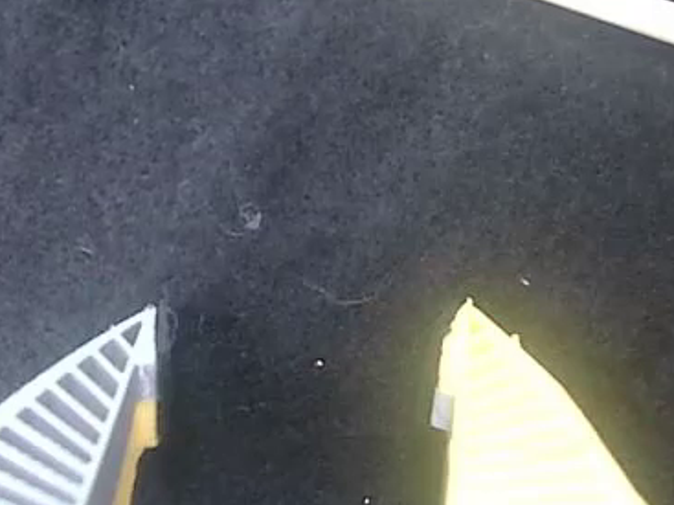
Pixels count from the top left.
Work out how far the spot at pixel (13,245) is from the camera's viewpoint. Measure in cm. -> ~10.7 centimeters.
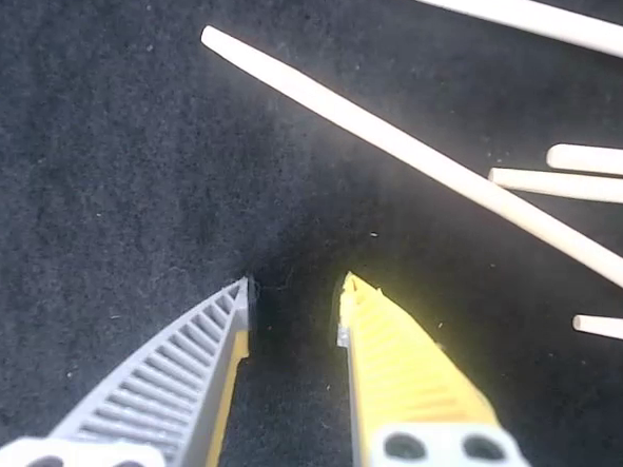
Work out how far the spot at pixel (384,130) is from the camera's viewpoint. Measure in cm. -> ~9.4 centimeters.
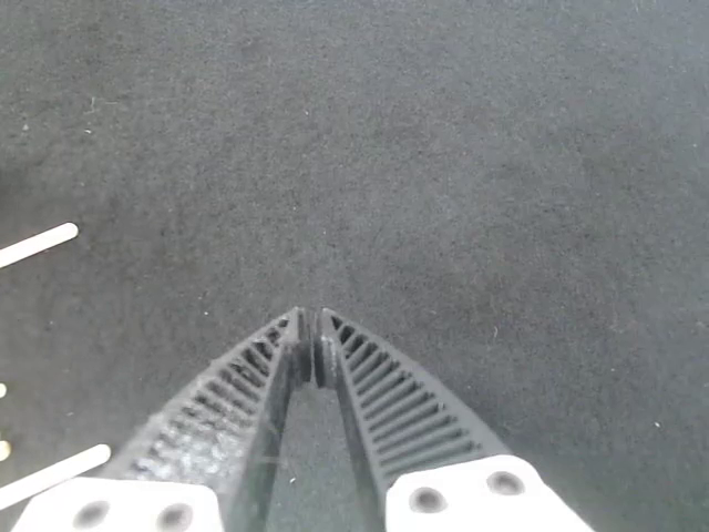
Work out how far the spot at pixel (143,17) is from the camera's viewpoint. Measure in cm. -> ~22.0 centimeters.
